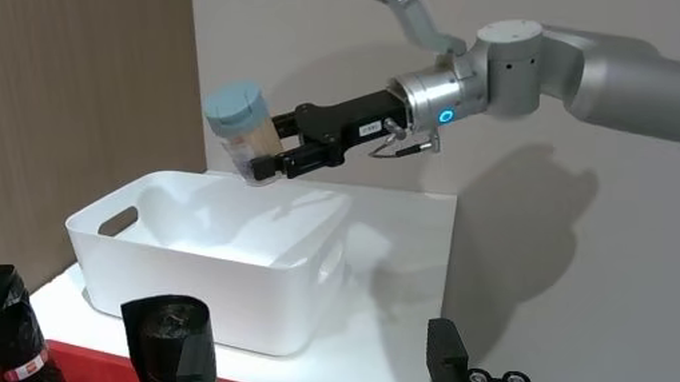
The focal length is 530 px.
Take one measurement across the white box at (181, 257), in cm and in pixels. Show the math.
Physical size ≈ 31.1 cm
Endpoints: (74, 246), (343, 274)
Apparent size = √((343 - 74)² + (274 - 246)²) = 270 px
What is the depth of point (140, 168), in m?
0.863
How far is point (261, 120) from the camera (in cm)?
43.0
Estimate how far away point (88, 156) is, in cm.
74.2
